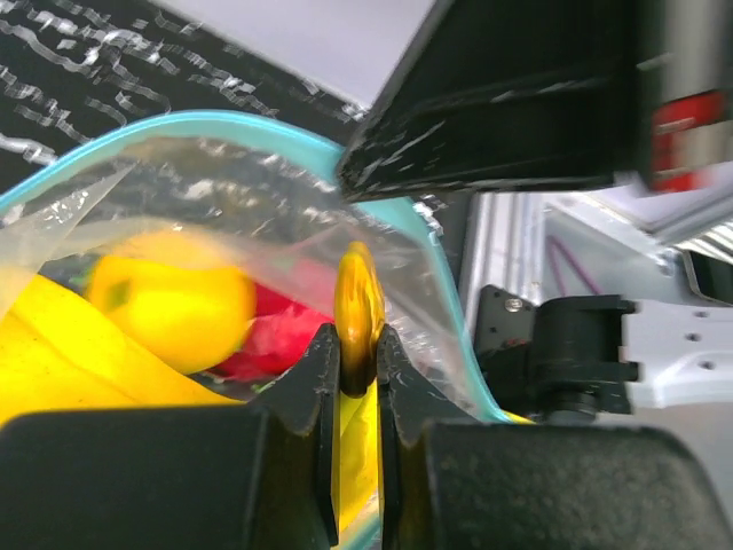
Seen from the camera, pixel (142, 108) lies at a depth of 15.2 in.
Ranking pixel (126, 67) and pixel (304, 69) by depth, the farther comes out as pixel (304, 69).
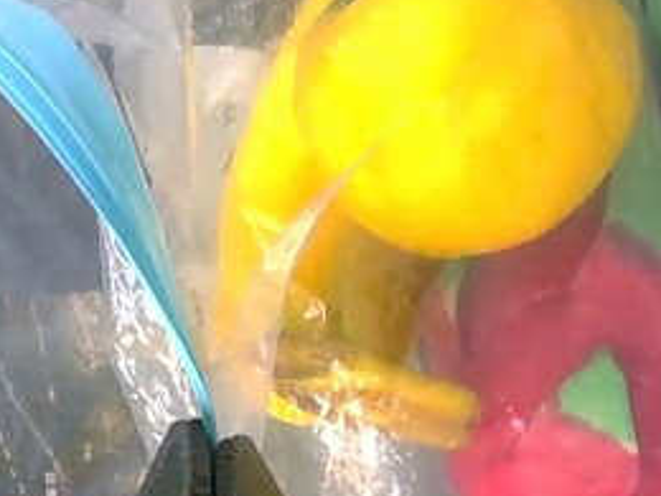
Seen from the camera, pixel (588, 44) lies at a depth of 9.1 in.
Ranking pixel (430, 151) and pixel (489, 476) by depth, the farther comes out as pixel (489, 476).
